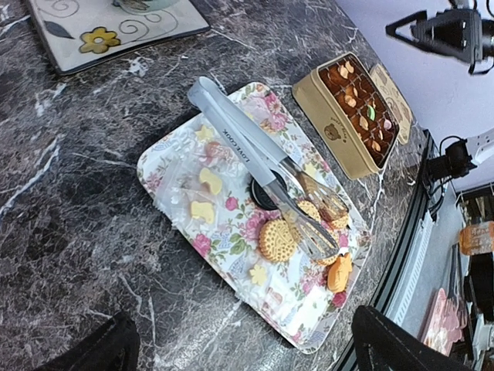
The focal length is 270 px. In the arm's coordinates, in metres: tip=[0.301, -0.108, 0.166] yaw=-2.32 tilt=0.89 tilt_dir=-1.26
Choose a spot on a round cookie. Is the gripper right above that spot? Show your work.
Round cookie: pixel (277, 240)
Spot straight below the gripper: (157, 293)
Error right in the image: about 0.124 m
Error up in the image: about 0.054 m
Image right, in the arm's axes = (cos(yaw), sin(yaw)) = (cos(-2.32), sin(-2.32)) = (-0.681, -0.732)
Image up, in the arm's axes = (-sin(yaw), cos(yaw)) = (0.732, -0.681)
Move = error right * image right + error up * image up = 0.124 * (-0.681, -0.732) + 0.054 * (0.732, -0.681) = (-0.045, -0.128) m
New position = tip + move = (0.301, -0.108) + (-0.045, -0.128) = (0.256, -0.236) m
Distance to move = sqrt((-0.045)^2 + (-0.128)^2) = 0.136 m
Lined up (within 0.02 m)? 0.136 >= 0.02, so no
